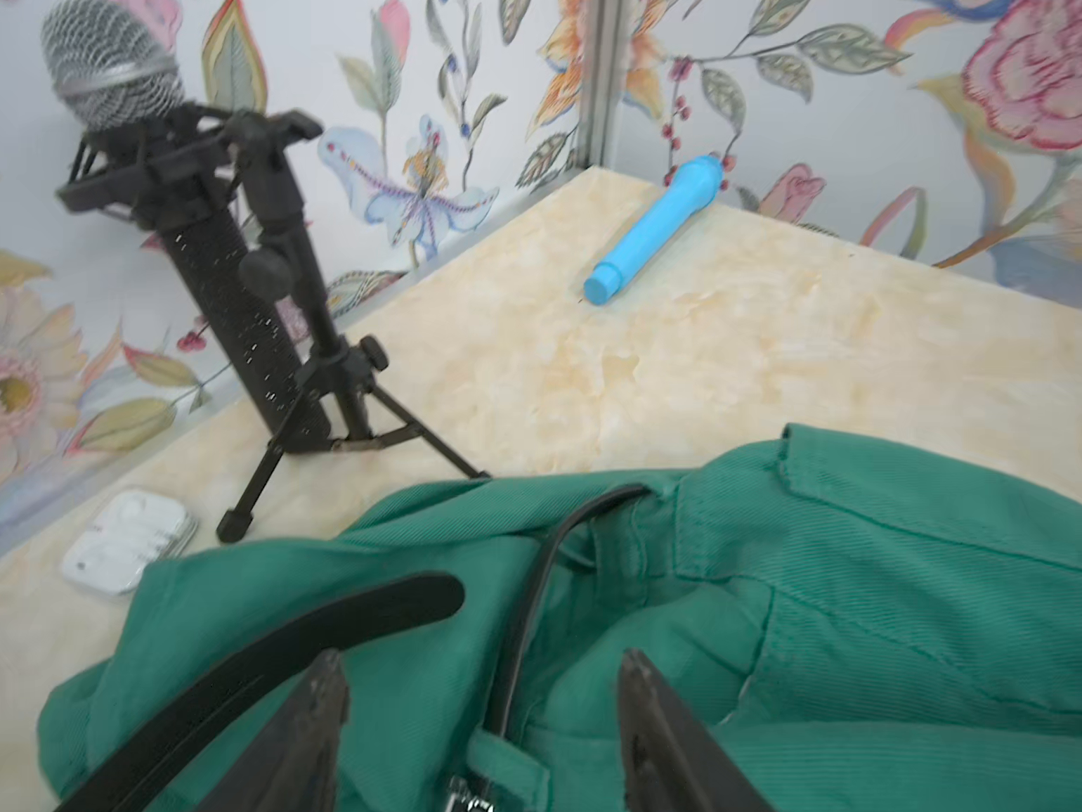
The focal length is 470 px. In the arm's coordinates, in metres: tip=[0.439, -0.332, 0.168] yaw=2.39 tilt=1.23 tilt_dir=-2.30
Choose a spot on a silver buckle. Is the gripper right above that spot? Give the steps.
Silver buckle: at (471, 810)
Going straight down, the gripper lands at: (500, 768)
Offset right in the picture ≈ -0.011 m
Offset up in the picture ≈ -0.010 m
Picture right, in the arm's axes = (cos(yaw), sin(yaw)) = (cos(2.39), sin(2.39)) = (-0.731, 0.683)
Picture up, in the arm's axes = (-sin(yaw), cos(yaw)) = (-0.683, -0.731)
Move = offset right * picture right + offset up * picture up = -0.011 * (-0.731, 0.683) + (-0.010) * (-0.683, -0.731) = (0.015, 0.000) m
Goal = tip + move = (0.439, -0.332) + (0.015, 0.000) = (0.454, -0.332) m
Length of the move = sqrt(0.015^2 + 0.000^2) = 0.015 m
Lined up (within 0.02 m)? 0.015 < 0.02, so yes
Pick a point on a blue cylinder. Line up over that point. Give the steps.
Blue cylinder: at (657, 226)
Going straight down, the gripper lands at: (500, 768)
Offset right in the picture ≈ 0.159 m
Offset up in the picture ≈ 0.400 m
Picture right, in the arm's axes = (cos(yaw), sin(yaw)) = (cos(2.39), sin(2.39)) = (-0.731, 0.683)
Picture up, in the arm's axes = (-sin(yaw), cos(yaw)) = (-0.683, -0.731)
Move = offset right * picture right + offset up * picture up = 0.159 * (-0.731, 0.683) + 0.400 * (-0.683, -0.731) = (-0.389, -0.184) m
Goal = tip + move = (0.439, -0.332) + (-0.389, -0.184) = (0.050, -0.516) m
Length of the move = sqrt((-0.389)^2 + (-0.184)^2) = 0.430 m
Lined up before the move (within 0.02 m)? 0.430 >= 0.02, so no
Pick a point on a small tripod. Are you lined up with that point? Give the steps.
Small tripod: at (303, 272)
Going straight down, the gripper lands at: (500, 768)
Offset right in the picture ≈ -0.082 m
Offset up in the picture ≈ 0.161 m
Picture right, in the arm's axes = (cos(yaw), sin(yaw)) = (cos(2.39), sin(2.39)) = (-0.731, 0.683)
Picture up, in the arm's axes = (-sin(yaw), cos(yaw)) = (-0.683, -0.731)
Move = offset right * picture right + offset up * picture up = -0.082 * (-0.731, 0.683) + 0.161 * (-0.683, -0.731) = (-0.050, -0.174) m
Goal = tip + move = (0.439, -0.332) + (-0.050, -0.174) = (0.389, -0.506) m
Length of the move = sqrt((-0.050)^2 + (-0.174)^2) = 0.181 m
Lined up (within 0.02 m)? 0.181 >= 0.02, so no
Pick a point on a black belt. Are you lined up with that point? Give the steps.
Black belt: at (267, 659)
Going straight down, the gripper lands at: (500, 768)
Offset right in the picture ≈ -0.096 m
Offset up in the picture ≈ 0.037 m
Picture right, in the arm's axes = (cos(yaw), sin(yaw)) = (cos(2.39), sin(2.39)) = (-0.731, 0.683)
Picture up, in the arm's axes = (-sin(yaw), cos(yaw)) = (-0.683, -0.731)
Move = offset right * picture right + offset up * picture up = -0.096 * (-0.731, 0.683) + 0.037 * (-0.683, -0.731) = (0.045, -0.093) m
Goal = tip + move = (0.439, -0.332) + (0.045, -0.093) = (0.484, -0.425) m
Length of the move = sqrt(0.045^2 + (-0.093)^2) = 0.103 m
Lined up (within 0.02 m)? 0.103 >= 0.02, so no
